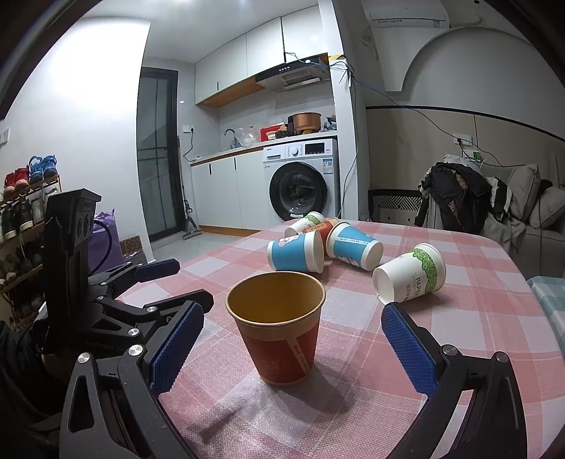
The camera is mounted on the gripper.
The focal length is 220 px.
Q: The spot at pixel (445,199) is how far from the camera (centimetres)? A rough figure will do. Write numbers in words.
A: ninety-one centimetres
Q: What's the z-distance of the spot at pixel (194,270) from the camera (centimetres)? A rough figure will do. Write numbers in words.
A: forty-two centimetres
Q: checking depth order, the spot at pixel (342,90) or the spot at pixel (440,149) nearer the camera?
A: the spot at pixel (342,90)
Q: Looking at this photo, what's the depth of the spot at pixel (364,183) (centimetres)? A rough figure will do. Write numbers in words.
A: one hundred seventy centimetres
